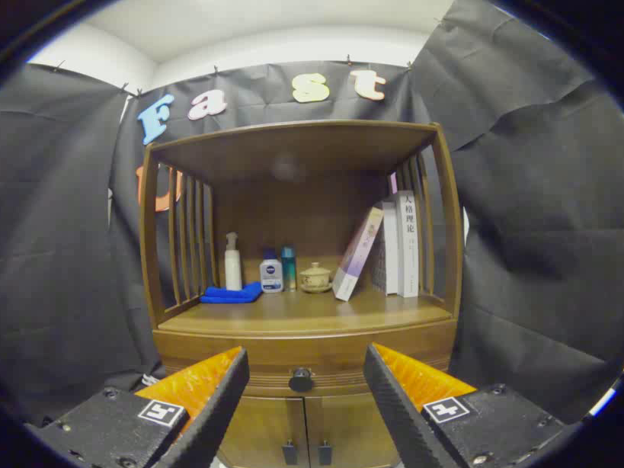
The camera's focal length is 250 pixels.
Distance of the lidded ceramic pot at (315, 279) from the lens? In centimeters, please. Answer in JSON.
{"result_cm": 61.1}

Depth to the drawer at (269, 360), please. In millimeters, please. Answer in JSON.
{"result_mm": 335}

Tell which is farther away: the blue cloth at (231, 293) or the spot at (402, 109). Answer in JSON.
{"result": "spot at (402, 109)"}

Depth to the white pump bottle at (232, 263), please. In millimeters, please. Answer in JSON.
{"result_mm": 651}

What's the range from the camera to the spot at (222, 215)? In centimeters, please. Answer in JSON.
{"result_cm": 70.3}

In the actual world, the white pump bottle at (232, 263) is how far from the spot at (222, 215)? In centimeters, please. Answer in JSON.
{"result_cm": 17.3}

